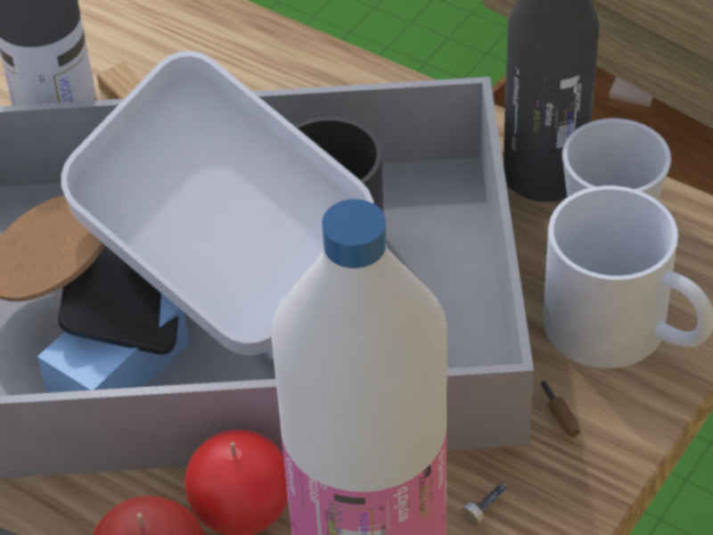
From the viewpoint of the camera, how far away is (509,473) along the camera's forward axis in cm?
114.8

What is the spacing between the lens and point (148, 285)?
3.943ft

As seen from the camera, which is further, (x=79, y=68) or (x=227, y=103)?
(x=79, y=68)

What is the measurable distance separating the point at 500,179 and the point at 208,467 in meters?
0.28

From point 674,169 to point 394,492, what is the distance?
1.37 m

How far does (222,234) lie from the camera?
3.846 ft

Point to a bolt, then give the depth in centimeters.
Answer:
(477,510), 111.4 centimeters

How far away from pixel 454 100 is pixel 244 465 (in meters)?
0.33

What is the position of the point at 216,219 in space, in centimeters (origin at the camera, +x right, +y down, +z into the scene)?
(-8.9, -3.0, 117.5)

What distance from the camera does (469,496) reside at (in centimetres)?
113.8

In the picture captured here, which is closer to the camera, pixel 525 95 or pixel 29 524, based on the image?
pixel 29 524

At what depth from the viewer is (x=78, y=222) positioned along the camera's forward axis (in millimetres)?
1203

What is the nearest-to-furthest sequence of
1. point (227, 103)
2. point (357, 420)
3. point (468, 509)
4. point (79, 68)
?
point (357, 420) → point (468, 509) → point (227, 103) → point (79, 68)

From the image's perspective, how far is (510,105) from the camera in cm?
125.7

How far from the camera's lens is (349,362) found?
89.0 centimetres

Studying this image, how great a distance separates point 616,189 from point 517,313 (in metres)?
0.12

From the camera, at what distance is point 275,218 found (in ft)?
3.86

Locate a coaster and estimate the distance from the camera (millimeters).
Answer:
(45, 251), 1196 millimeters

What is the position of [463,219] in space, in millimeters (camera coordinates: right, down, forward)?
(74, -33, 1289)
